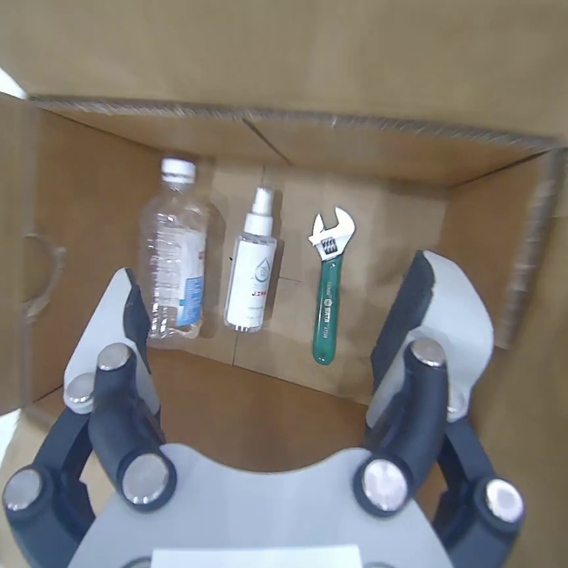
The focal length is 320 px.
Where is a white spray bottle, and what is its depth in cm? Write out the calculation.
Position in the image: (254, 265)
Endpoints: (233, 256), (273, 263)
Span in pixels = sqrt((273 - 233)^2 + (263 - 256)^2) = 41 px
True span ≈ 3.9 cm
Depth = focal length * true span / span in pixels = 320 * 3.9 / 41 = 30.4 cm
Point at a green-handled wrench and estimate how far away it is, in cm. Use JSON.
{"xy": [327, 286], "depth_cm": 30.2}
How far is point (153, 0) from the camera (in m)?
0.114
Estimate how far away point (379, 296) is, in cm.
30.1
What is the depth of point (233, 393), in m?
0.306
